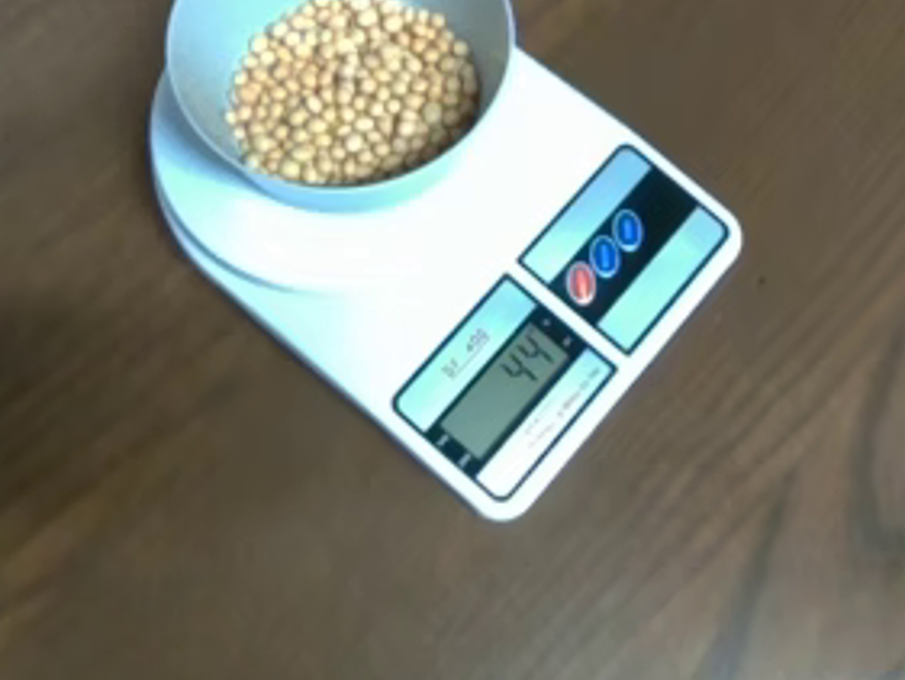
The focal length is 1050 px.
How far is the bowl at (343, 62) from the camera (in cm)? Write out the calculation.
True span ≈ 12.1 cm
Opposite edges: (179, 100), (512, 24)
Span in the image = √((512 - 179)² + (100 - 24)²) = 342 px
Distance = focal length × true span / span in the image = 1050 × 12.1 / 342 = 37.1 cm
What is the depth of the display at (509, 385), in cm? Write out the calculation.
True span ≈ 5.1 cm
Opposite edges: (462, 440), (551, 339)
Span in the image = √((551 - 462)² + (440 - 339)²) = 135 px
Distance = focal length × true span / span in the image = 1050 × 5.1 / 135 = 39.7 cm
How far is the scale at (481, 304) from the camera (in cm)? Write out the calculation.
True span ≈ 15.5 cm
Opposite edges: (295, 354), (542, 65)
Span in the image = √((542 - 295)² + (354 - 65)²) = 380 px
Distance = focal length × true span / span in the image = 1050 × 15.5 / 380 = 42.8 cm
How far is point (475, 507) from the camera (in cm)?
39.1
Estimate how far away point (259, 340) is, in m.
0.416
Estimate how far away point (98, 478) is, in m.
0.399
